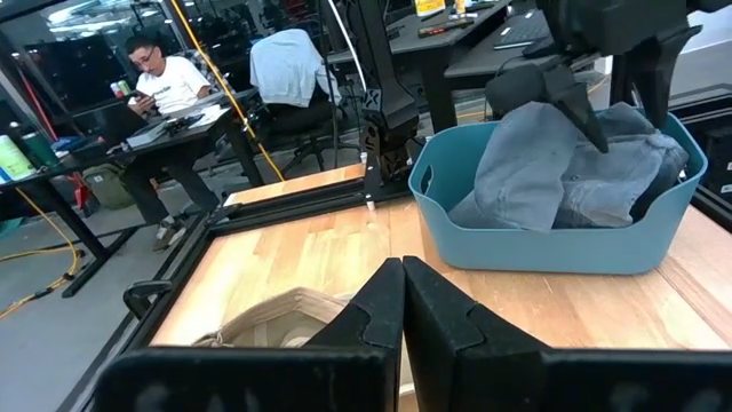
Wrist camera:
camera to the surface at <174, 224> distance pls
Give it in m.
2.665
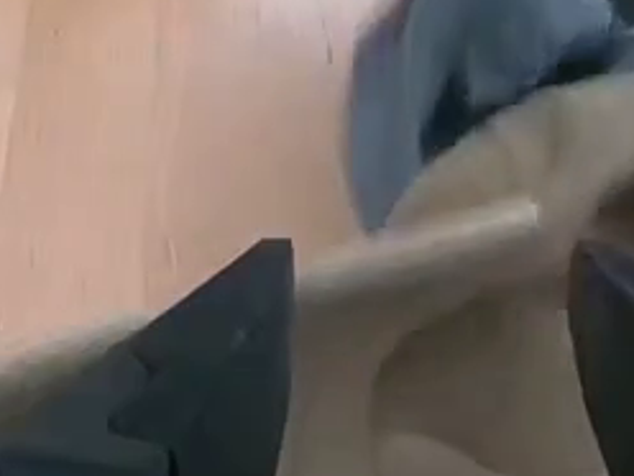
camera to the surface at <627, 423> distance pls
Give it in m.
0.089
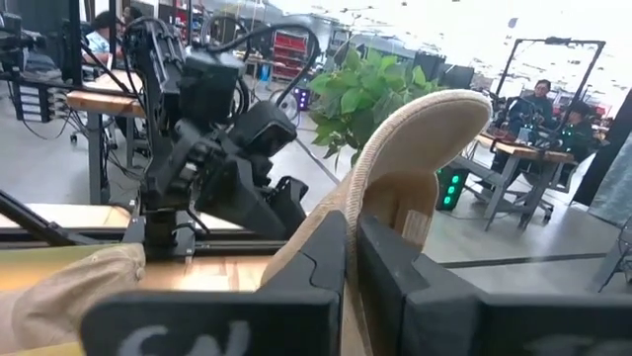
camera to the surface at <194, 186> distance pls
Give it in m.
0.301
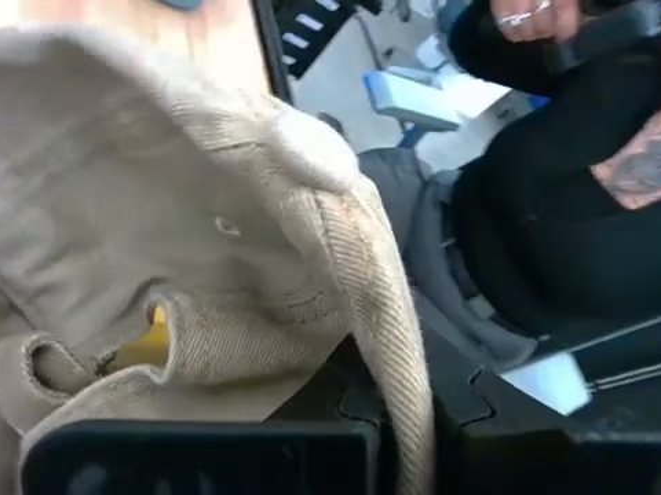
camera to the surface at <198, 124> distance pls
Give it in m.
0.094
